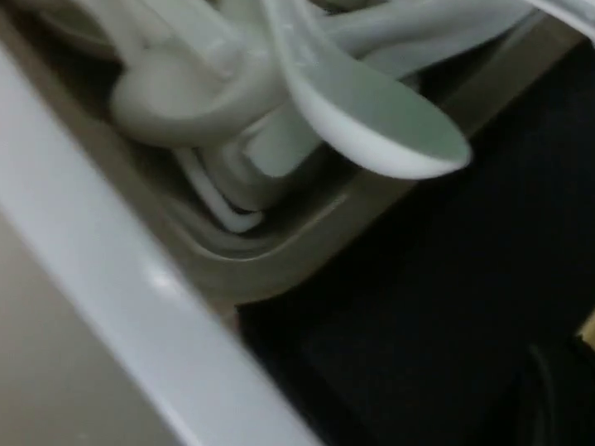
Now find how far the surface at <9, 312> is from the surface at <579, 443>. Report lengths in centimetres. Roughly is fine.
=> approx. 26 centimeters
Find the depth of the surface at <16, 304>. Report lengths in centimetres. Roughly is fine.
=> approx. 31 centimeters
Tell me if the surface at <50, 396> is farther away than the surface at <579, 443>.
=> yes
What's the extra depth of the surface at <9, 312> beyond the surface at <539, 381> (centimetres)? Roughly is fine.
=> approx. 20 centimeters
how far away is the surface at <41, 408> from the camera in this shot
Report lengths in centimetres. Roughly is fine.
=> approx. 30 centimeters
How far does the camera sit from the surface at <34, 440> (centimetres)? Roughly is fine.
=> approx. 30 centimeters
